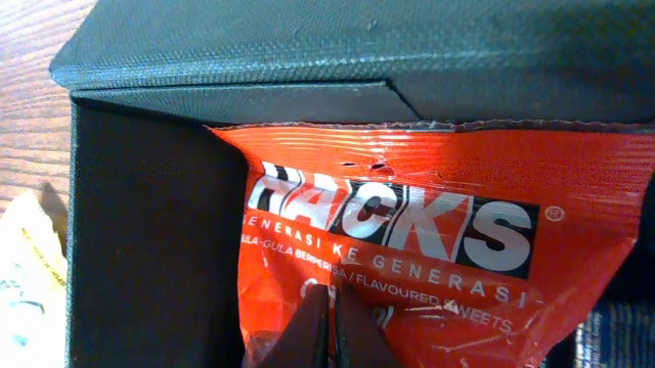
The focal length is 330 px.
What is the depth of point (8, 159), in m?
0.247
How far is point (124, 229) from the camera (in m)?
0.092
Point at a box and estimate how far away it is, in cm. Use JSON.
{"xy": [169, 66], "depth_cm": 6.5}
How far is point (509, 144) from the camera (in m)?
0.076
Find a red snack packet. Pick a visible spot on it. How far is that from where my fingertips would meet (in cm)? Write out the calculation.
Where the fingertips would meet: at (326, 301), depth ≈ 9.5 cm
Red snack packet: at (469, 219), depth ≈ 8.2 cm
Forward = object depth - fingertip depth = 8.2 - 9.5 = -1.3 cm
Right of the fingertips ≈ 3.5 cm
Down from the fingertips ≈ -2.5 cm
Straight-line distance = √(forward² + right² + down²) = √((-1.3)² + 3.5² + (-2.5)²) = 4.5 cm
